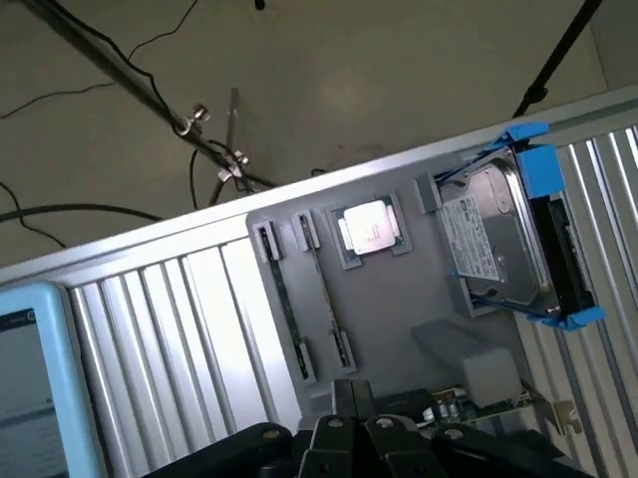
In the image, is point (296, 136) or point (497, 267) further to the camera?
point (296, 136)

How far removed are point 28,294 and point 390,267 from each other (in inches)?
12.41

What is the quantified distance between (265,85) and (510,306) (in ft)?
3.809

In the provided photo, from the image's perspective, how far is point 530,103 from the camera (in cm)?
80.1

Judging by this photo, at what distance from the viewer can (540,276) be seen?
0.695 ft

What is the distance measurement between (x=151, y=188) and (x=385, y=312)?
106.9 cm

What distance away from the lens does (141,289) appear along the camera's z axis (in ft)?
1.206

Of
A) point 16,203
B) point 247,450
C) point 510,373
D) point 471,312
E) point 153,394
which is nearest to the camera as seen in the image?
point 247,450

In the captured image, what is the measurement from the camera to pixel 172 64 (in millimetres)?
1246

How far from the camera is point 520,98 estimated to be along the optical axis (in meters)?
1.236

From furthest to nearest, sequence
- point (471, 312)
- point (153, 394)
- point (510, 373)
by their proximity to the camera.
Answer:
point (153, 394) > point (471, 312) > point (510, 373)

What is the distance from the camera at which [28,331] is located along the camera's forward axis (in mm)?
334

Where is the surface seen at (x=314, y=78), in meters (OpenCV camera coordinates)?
(-0.012, -0.528, 1.244)

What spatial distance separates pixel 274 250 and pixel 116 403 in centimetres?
21.0

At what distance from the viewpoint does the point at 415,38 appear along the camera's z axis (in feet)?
4.095

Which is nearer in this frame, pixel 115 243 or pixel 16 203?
pixel 115 243

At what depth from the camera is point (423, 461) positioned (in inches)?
3.36

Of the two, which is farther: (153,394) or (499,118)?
(499,118)

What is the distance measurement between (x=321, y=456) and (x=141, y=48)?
4.792 ft

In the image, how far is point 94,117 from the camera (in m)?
1.234

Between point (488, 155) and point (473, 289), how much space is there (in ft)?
0.388

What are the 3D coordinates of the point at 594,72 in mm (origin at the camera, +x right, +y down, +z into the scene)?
(874, -543, 1226)

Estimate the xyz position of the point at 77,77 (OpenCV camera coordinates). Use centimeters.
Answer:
(-77.2, -53.5, 124.3)
